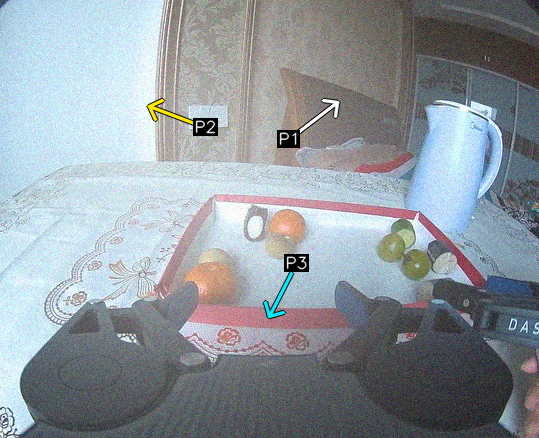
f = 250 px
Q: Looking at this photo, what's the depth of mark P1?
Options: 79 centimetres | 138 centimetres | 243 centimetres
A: 138 centimetres
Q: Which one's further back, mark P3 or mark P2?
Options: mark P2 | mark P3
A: mark P2
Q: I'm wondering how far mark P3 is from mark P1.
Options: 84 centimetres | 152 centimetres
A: 152 centimetres
